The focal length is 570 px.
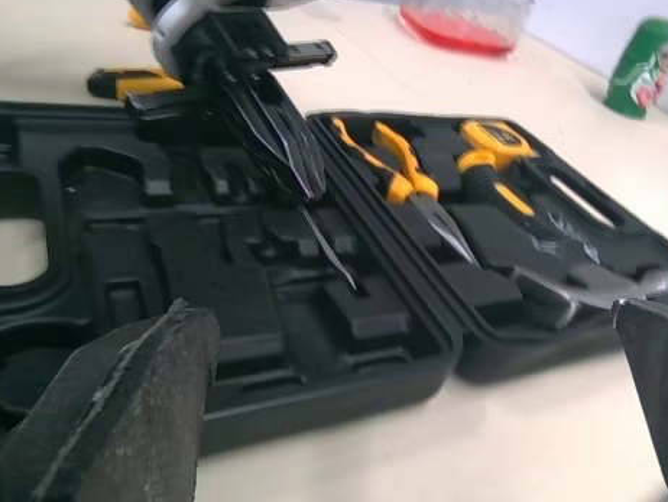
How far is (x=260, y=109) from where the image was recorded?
0.999 ft

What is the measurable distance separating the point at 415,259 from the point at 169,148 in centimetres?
16.3

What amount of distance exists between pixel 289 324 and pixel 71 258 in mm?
92

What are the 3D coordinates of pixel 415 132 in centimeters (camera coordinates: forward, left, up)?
(43.0, -6.2, 9.0)

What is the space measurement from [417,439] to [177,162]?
20.6cm

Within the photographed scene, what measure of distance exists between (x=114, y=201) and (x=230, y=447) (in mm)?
158

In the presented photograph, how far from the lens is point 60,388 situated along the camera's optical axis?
0.223ft

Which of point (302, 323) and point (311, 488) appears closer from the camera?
point (311, 488)

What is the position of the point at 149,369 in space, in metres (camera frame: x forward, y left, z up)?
(0.072, 0.022, -0.015)

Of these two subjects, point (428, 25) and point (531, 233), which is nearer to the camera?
point (531, 233)

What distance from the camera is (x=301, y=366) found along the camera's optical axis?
231 millimetres

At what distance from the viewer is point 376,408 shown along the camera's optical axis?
0.221m

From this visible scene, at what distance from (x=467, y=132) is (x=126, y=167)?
24.3 centimetres

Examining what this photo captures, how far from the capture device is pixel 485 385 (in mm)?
254

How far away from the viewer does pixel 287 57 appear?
1.048 ft

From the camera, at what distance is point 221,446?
7.75 inches

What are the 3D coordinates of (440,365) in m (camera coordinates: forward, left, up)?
(0.222, -0.042, -0.045)

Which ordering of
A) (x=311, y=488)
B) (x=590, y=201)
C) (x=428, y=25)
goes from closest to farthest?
1. (x=311, y=488)
2. (x=590, y=201)
3. (x=428, y=25)

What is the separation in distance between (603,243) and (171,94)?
0.904 ft

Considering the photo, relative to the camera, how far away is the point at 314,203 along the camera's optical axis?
316mm

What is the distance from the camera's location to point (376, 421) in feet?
0.745

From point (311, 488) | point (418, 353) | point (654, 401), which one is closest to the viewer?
point (654, 401)

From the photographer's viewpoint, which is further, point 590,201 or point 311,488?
point 590,201
